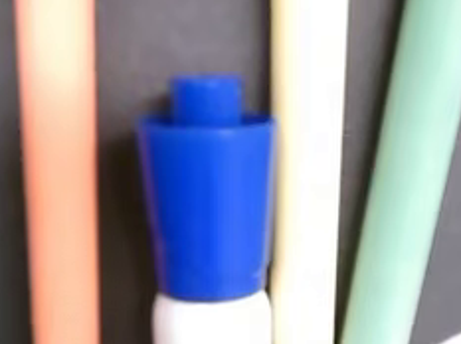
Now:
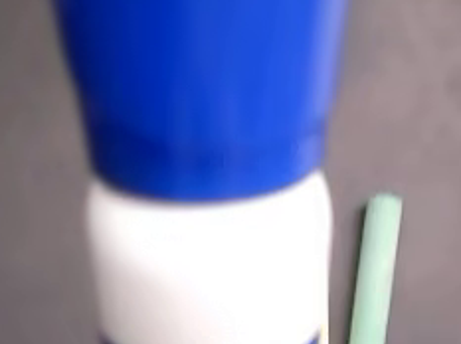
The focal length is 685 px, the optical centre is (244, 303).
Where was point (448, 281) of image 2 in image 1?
out of view
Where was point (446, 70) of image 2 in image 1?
out of view
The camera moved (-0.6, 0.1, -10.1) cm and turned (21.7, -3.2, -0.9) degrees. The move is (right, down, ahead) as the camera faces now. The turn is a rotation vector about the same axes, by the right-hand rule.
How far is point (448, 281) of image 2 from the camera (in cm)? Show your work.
Same point in image 1: out of view, so can't triangulate
Estimated depth ~ 19.8 cm
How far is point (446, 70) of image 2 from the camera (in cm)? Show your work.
Same point in image 1: out of view, so can't triangulate
Estimated depth ~ 19.7 cm
